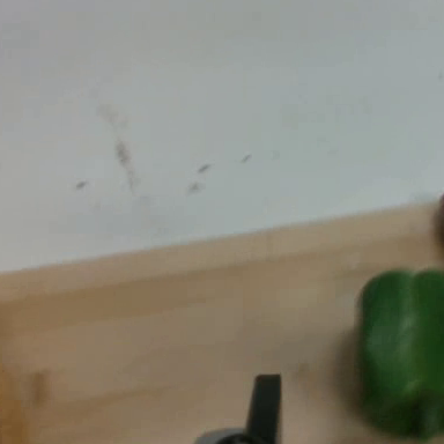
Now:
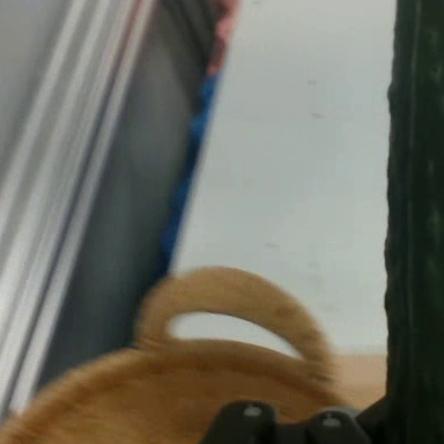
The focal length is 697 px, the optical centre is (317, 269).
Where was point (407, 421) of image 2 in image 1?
moved
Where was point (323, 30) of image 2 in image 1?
out of view
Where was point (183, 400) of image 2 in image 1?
out of view
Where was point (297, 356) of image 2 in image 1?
out of view
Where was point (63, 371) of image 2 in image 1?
out of view
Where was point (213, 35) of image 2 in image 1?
out of view
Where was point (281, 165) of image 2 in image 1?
out of view
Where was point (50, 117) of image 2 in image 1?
out of view
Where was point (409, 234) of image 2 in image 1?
moved
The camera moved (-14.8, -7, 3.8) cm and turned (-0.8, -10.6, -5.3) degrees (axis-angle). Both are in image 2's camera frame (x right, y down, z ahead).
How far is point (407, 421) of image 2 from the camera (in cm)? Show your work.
Same point in image 1: it moved, so can't triangulate
Estimated depth ~ 12.2 cm
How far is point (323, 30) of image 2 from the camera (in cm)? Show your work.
Same point in image 1: out of view, so can't triangulate
Estimated depth ~ 57.3 cm
